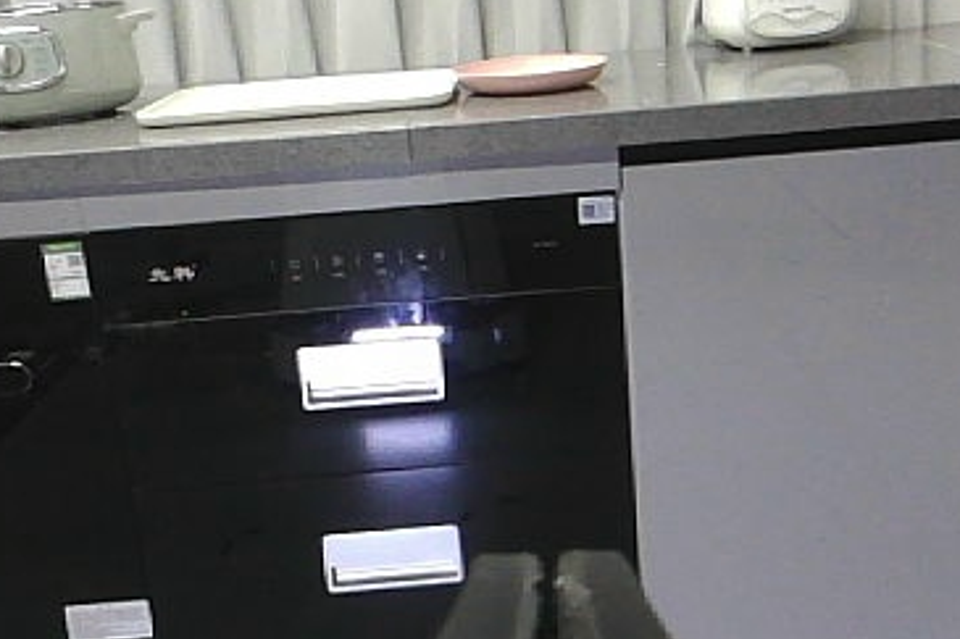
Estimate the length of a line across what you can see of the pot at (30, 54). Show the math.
True span ≈ 13.5 cm
Edges: (25, 6), (38, 121)
Span in pixels = √((38 − 25)² + (121 − 6)²) = 116 px
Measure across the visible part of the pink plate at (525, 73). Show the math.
True span ≈ 17.8 cm
Edges: (458, 73), (598, 73)
Span in pixels = 598 − 458 = 140 px
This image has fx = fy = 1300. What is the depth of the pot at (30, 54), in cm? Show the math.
Depth = focal length × true span ÷ span in pixels = 1300 × 13.5 ÷ 116 = 151.3 cm
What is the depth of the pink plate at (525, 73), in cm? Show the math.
Depth = focal length × true span ÷ span in pixels = 1300 × 17.8 ÷ 140 = 165.3 cm
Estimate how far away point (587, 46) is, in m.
2.02
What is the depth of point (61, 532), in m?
1.54
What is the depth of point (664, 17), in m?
2.00
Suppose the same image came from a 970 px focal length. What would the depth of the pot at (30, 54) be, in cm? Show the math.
Depth = focal length × true span ÷ span in pixels = 970 × 13.5 ÷ 116 = 112.9 cm
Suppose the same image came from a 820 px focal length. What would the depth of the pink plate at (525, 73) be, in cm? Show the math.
Depth = focal length × true span ÷ span in pixels = 820 × 17.8 ÷ 140 = 104.3 cm
